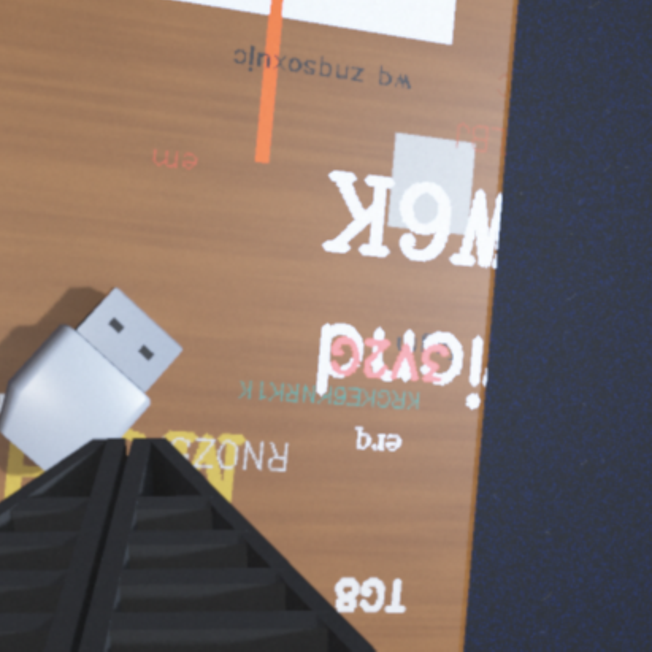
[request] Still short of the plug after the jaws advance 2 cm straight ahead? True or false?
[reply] true
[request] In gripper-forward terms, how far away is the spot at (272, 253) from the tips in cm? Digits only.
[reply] 6.3
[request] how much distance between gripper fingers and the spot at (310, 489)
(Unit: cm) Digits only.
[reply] 6.5
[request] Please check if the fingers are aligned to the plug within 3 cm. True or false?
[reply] true
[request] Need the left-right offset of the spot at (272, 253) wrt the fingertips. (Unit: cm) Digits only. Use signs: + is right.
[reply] 1.5
